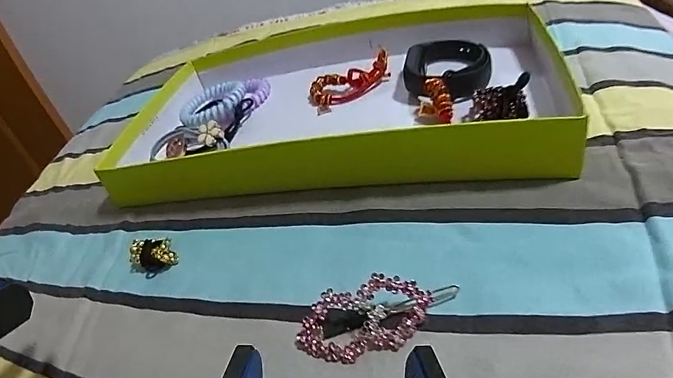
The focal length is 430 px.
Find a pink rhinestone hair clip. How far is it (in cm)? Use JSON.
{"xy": [370, 337], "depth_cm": 15.6}
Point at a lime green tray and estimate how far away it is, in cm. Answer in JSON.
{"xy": [522, 148], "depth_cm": 16.9}
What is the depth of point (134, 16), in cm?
107.3
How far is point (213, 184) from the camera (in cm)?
22.8
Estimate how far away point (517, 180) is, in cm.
18.3
